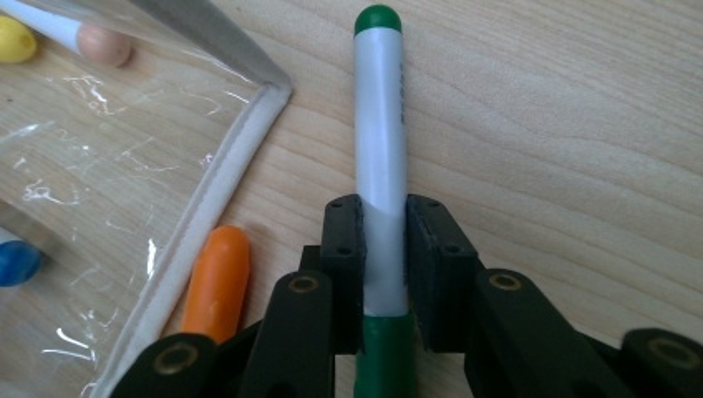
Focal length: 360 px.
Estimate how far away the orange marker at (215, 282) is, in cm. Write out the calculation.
True size ≈ 1.6 cm
Edges: (191, 276), (244, 289)
Size in the image = √((244 - 191)² + (289 - 276)²) = 55 px
Depth = focal length · true size / size in the image = 360 · 1.6 / 55 = 10.5 cm
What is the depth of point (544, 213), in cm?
10.9
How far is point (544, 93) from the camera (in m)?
0.111
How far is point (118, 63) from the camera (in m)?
0.129
